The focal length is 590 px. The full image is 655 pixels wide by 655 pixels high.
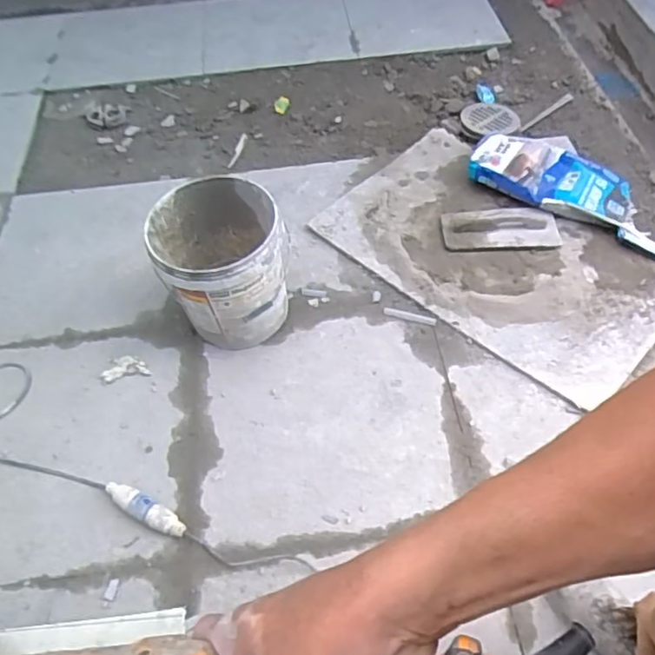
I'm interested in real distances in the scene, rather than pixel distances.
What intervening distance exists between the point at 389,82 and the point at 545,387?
127.0 cm

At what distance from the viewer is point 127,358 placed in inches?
55.48

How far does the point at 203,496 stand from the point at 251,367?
0.33 m

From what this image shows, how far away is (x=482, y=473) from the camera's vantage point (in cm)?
123.1

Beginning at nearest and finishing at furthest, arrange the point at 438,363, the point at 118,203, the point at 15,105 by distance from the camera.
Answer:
the point at 438,363
the point at 118,203
the point at 15,105

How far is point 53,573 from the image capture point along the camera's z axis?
112.6cm

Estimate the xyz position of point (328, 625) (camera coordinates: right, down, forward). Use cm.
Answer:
(0.1, 12.4, 24.7)

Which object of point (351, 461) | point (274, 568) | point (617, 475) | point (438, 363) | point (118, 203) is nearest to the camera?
point (617, 475)

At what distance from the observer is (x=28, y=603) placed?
42.73 inches

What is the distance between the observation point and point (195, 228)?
1.40m

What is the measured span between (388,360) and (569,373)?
16.16 inches

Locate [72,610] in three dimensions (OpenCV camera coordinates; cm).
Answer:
(-46.8, 51.9, 108.5)

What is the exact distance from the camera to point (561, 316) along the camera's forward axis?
1.44m

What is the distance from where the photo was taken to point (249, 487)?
1231 millimetres

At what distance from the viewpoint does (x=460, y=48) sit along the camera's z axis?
85.70 inches

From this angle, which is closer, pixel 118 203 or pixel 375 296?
pixel 375 296

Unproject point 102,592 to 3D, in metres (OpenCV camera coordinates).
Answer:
(-0.423, 0.496, 1.108)

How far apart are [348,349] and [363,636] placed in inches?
46.46

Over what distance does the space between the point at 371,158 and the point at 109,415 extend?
3.544 feet

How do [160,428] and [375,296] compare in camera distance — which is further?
[375,296]

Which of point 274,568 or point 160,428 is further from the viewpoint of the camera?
point 160,428

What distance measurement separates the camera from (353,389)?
1.36m

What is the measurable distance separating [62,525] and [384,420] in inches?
27.40
